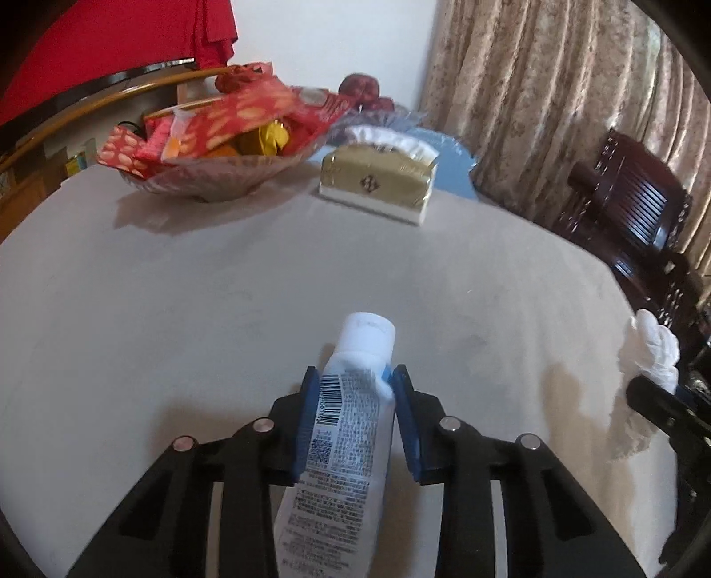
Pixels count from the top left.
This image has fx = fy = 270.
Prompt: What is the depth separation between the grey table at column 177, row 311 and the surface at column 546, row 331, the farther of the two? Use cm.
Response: The depth of the surface at column 546, row 331 exceeds that of the grey table at column 177, row 311 by 3.4cm.

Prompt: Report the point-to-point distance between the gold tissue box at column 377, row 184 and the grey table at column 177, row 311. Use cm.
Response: The vector from the gold tissue box at column 377, row 184 to the grey table at column 177, row 311 has a length of 21.7cm.

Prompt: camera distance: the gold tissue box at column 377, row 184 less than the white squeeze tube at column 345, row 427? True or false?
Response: false

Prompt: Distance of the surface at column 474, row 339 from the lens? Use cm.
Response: The surface at column 474, row 339 has a depth from the camera of 18.3cm.

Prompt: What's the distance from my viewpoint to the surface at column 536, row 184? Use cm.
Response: Looking through the camera, the surface at column 536, row 184 is about 144.8cm away.

